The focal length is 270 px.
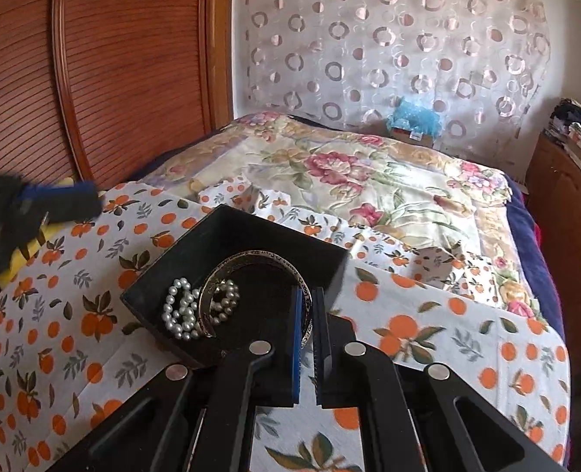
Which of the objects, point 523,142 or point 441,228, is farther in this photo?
point 523,142

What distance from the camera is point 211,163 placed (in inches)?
36.47

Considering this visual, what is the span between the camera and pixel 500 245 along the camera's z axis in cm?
66.7

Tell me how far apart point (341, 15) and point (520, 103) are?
4.515 feet

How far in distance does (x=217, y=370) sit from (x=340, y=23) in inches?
79.60

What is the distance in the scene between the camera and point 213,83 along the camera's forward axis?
44.46 inches

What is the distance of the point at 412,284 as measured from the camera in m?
0.236

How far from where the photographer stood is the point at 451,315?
20.8 centimetres

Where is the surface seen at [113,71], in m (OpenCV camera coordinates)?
(-0.628, -0.558, 0.641)

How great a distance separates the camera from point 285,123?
49.96 inches

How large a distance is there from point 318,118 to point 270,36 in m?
0.781

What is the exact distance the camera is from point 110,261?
10.32 inches

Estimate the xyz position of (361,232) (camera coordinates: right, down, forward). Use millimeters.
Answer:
(185, -8, 685)

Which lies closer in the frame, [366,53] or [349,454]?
[349,454]

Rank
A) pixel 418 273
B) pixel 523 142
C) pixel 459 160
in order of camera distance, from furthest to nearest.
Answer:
pixel 523 142
pixel 459 160
pixel 418 273

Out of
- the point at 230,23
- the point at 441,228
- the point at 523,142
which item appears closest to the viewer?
the point at 441,228

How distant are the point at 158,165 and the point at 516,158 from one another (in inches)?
86.26

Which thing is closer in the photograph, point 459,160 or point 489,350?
point 489,350

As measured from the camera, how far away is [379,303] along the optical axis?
22.6cm

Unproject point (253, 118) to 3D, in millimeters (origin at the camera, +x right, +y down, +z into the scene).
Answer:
(-197, -603, 1280)

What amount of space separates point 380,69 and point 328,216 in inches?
56.76

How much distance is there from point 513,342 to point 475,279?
18.35 inches

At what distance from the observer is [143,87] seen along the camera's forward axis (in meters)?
0.801
